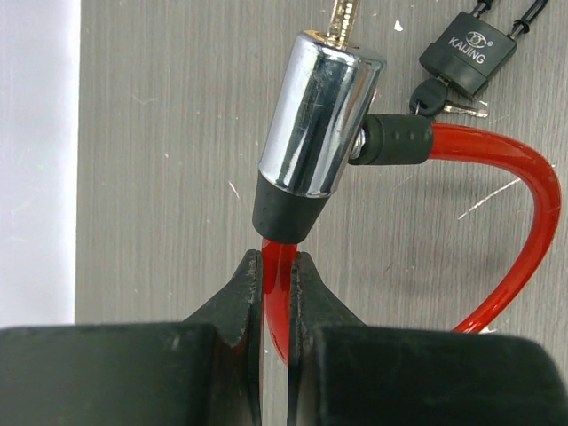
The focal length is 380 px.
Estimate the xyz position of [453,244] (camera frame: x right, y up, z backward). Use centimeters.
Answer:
(14.7, -2.7, -33.3)

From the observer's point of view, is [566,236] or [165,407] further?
[566,236]

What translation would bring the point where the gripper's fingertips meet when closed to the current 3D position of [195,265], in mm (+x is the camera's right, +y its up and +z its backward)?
(-109, -49, -341)

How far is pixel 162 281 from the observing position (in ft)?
1.711

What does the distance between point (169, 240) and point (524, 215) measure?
1.331ft

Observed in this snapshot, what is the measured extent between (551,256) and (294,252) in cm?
26.6

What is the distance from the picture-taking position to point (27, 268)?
58.5cm

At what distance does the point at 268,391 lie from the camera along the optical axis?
0.070 metres

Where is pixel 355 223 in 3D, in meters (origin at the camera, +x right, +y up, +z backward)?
(0.070, -0.010, -0.379)

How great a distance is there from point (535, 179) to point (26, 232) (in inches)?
25.82

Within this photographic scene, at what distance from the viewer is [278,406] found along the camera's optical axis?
0.062 metres

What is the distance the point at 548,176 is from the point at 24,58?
2.210ft

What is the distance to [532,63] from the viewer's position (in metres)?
0.301

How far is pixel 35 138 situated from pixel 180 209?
0.930 feet

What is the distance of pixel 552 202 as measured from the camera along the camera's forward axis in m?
0.189

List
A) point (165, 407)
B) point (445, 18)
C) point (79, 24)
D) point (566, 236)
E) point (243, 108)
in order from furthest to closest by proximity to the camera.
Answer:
1. point (79, 24)
2. point (243, 108)
3. point (445, 18)
4. point (566, 236)
5. point (165, 407)

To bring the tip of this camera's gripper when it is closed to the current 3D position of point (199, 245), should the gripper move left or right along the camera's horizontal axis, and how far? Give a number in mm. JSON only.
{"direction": "left", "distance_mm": 103}

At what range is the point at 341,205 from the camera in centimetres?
38.6

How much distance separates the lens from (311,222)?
0.120 meters

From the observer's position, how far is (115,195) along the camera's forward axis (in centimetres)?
57.0

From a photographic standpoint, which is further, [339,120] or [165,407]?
[339,120]

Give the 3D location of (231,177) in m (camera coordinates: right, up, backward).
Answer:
(-0.063, 0.042, -0.457)

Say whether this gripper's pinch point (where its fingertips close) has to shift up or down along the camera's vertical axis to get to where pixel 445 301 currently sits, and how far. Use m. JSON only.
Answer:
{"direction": "down", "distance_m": 0.059}

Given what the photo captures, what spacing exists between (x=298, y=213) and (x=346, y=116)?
3.2 centimetres

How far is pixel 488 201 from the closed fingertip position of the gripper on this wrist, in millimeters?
245

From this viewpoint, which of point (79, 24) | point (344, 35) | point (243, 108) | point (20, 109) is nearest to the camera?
point (344, 35)

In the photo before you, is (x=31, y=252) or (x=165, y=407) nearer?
(x=165, y=407)
